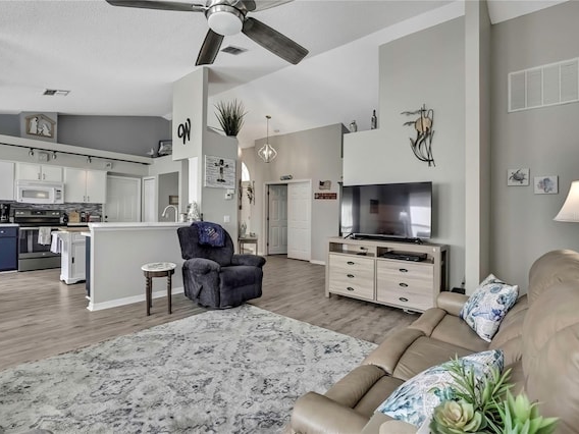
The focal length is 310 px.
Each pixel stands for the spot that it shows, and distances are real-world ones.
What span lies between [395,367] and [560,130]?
3289mm

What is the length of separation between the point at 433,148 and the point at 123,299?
434 cm

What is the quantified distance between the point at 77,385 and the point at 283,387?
4.58 ft

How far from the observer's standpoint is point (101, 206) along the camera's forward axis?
7.14 metres

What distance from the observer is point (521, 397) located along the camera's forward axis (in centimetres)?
54

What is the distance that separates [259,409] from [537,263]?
1895mm

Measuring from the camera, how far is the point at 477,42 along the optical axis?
316 centimetres

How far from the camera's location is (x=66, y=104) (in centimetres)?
579

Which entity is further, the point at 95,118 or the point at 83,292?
the point at 95,118

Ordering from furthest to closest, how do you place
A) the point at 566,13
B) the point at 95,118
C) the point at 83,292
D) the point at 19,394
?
the point at 95,118, the point at 83,292, the point at 566,13, the point at 19,394

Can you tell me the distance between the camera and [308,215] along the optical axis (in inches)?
306

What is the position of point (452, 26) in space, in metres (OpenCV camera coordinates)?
(1.93, -2.27, 3.74)

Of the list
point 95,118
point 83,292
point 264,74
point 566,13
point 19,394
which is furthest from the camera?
point 95,118

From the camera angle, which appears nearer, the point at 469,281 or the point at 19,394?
the point at 19,394

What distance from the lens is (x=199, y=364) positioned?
2382mm

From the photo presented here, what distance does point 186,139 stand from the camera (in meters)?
4.93

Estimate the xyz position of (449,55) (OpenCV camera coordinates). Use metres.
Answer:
(1.91, -1.95, 3.77)

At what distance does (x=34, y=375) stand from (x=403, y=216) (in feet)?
12.7

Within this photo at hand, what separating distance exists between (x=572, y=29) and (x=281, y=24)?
3.04 m

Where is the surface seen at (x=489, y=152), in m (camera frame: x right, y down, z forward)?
(2.28, -0.74, 3.60)

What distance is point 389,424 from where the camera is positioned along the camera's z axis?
2.49 ft

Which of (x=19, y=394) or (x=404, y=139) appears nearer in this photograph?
(x=19, y=394)

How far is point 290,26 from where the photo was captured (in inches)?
148
